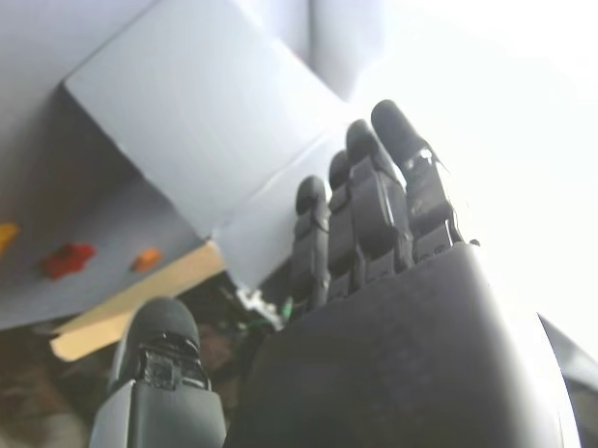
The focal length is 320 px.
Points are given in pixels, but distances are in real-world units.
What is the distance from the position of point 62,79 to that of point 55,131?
1.99 inches

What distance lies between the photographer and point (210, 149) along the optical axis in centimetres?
23.6

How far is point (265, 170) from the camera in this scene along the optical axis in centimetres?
23.1

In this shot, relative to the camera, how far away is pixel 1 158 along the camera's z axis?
0.267 metres

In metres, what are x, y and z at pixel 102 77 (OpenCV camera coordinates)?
(-0.145, -0.108, 0.251)

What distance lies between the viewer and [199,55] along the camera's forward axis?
249 mm

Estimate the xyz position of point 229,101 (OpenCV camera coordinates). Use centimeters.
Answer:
(-5.0, -8.8, 24.1)

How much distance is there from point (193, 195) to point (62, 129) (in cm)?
15.1

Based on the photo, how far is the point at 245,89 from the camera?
24.1cm

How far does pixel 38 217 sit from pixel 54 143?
0.102 metres

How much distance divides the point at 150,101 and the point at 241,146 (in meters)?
0.075

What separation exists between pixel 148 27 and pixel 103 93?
6.1 centimetres

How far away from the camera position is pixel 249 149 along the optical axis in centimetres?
23.4

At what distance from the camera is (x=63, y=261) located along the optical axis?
418 millimetres

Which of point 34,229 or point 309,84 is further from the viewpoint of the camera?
point 34,229

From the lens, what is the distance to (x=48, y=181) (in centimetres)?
32.0

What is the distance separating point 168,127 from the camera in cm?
24.1

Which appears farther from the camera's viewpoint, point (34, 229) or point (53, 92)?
point (34, 229)

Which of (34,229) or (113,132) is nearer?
(113,132)

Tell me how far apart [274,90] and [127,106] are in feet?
0.356

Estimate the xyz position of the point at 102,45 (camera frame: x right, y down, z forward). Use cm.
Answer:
(-14.7, -13.4, 25.6)
